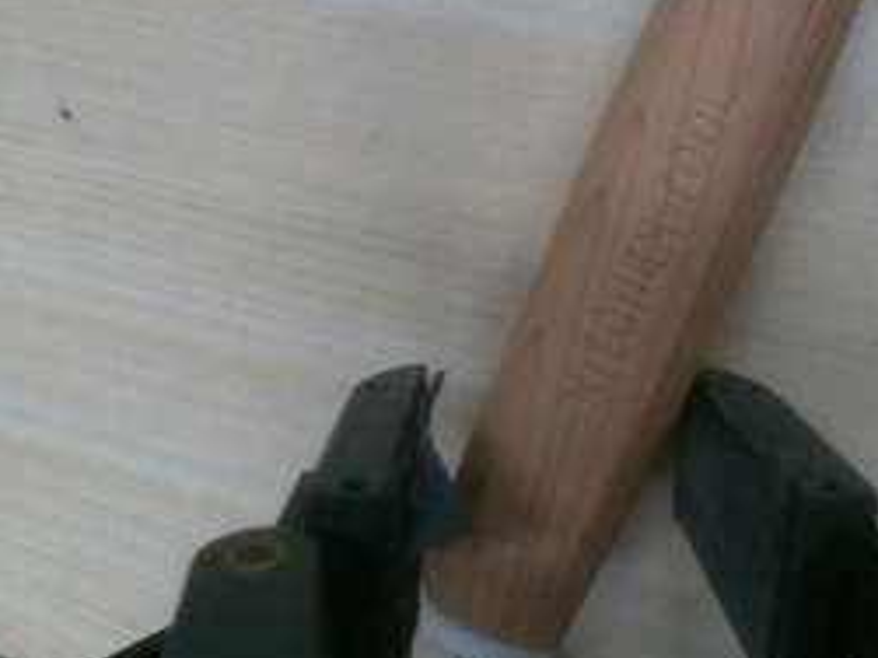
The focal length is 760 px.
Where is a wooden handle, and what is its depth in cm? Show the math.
Position in the image: (704, 124)
Edge pixels: (553, 240), (719, 315)
Size in pixels = √((719 - 553)² + (315 - 240)²) = 182 px
Actual size ≈ 2.4 cm
Distance = focal length · actual size / size in pixels = 760 · 2.4 / 182 = 10.0 cm
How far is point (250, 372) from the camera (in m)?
0.128
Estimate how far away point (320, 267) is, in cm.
12.2
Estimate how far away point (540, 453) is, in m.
0.104
